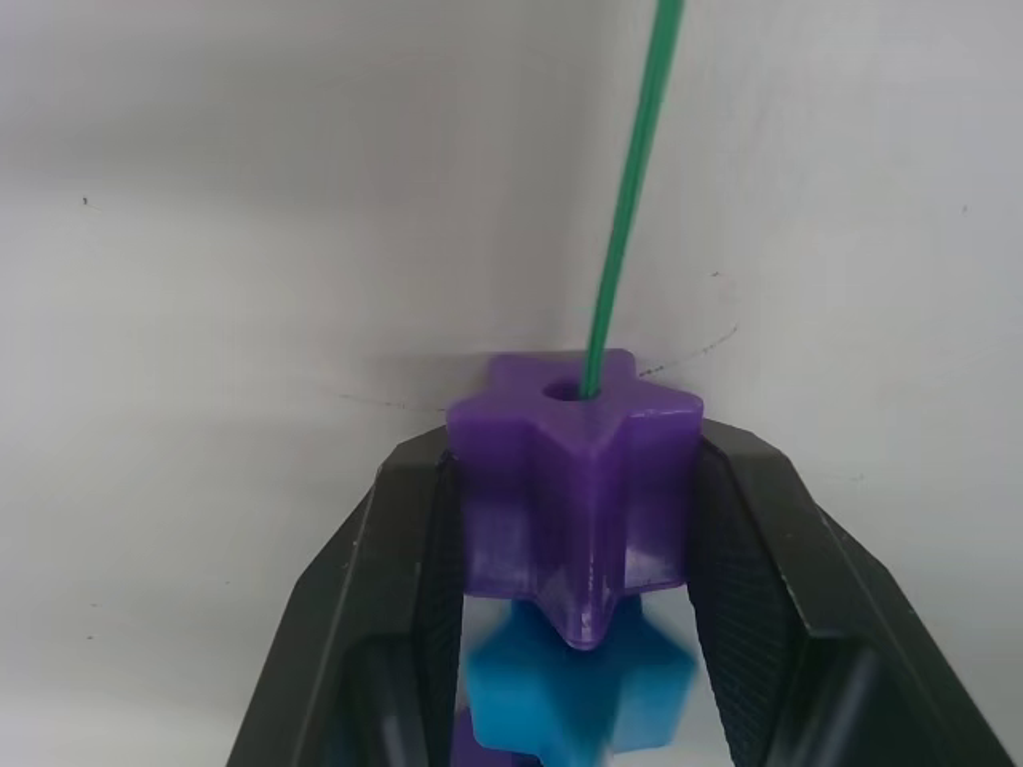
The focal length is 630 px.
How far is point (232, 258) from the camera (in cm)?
8.5
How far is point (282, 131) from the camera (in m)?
0.077
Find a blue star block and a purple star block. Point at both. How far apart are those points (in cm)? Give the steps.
Blue star block: at (552, 702), depth ≈ 9.0 cm
Purple star block: at (573, 486), depth ≈ 7.3 cm
Gap in the image plane ≈ 3.4 cm
Depth gap = 9.0 − 7.3 = 1.7 cm
Total distance = √(gap in the image plane² + depth gap²) = √(3.4² + 1.7²) = 3.8 cm
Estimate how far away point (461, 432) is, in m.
0.078
